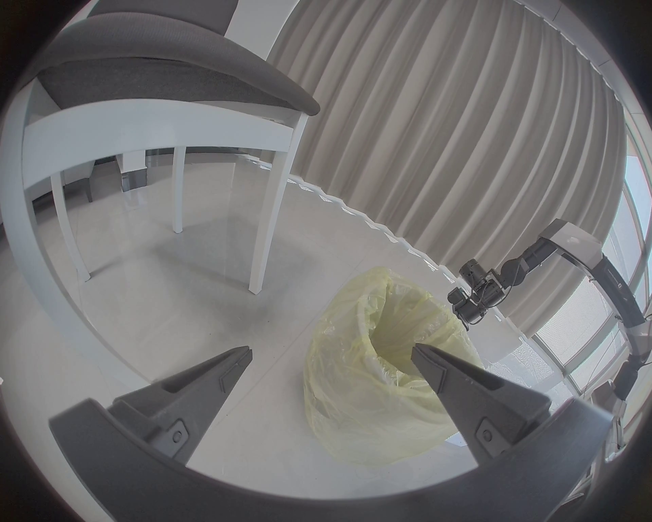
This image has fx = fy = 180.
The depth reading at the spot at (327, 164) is 1343 millimeters.
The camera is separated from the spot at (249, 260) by 527 millimeters.
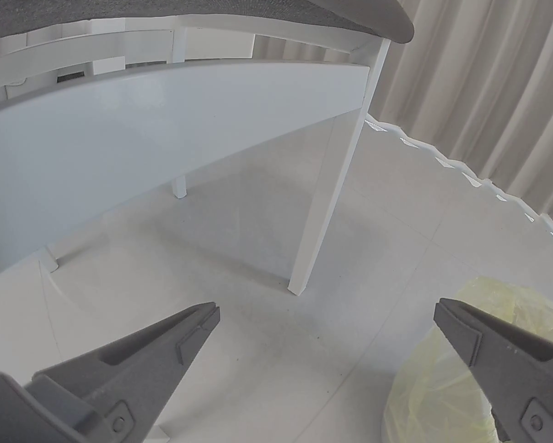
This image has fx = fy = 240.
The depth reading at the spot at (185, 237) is 512 millimeters.
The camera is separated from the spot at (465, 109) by 817 millimeters.
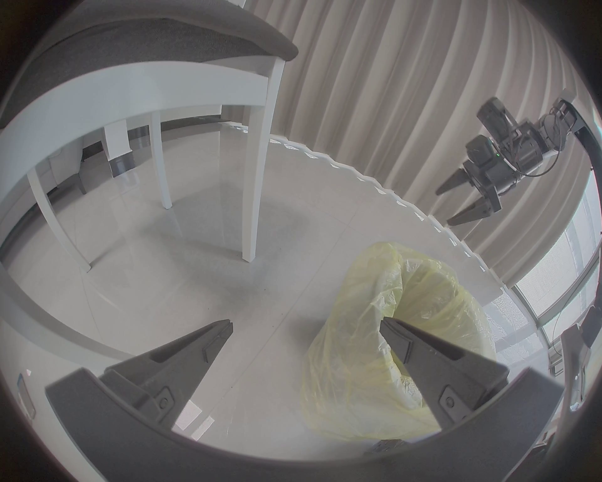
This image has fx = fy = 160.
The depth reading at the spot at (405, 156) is 914 millimeters.
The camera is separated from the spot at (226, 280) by 369 millimeters.
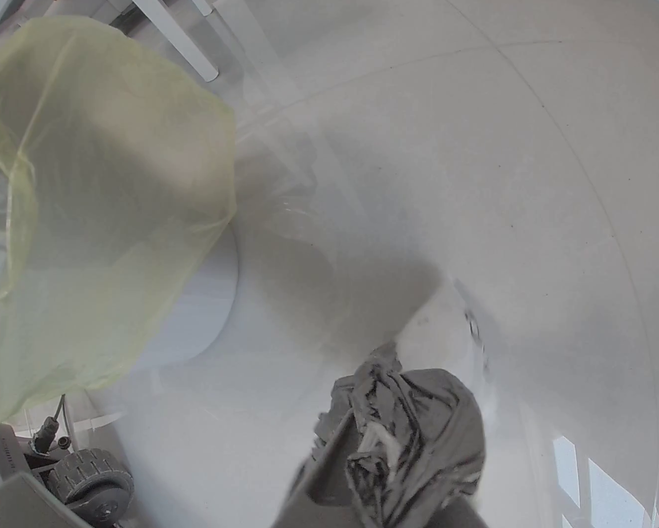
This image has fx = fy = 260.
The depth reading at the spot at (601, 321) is 133 millimeters.
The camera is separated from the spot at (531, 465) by 132 millimeters.
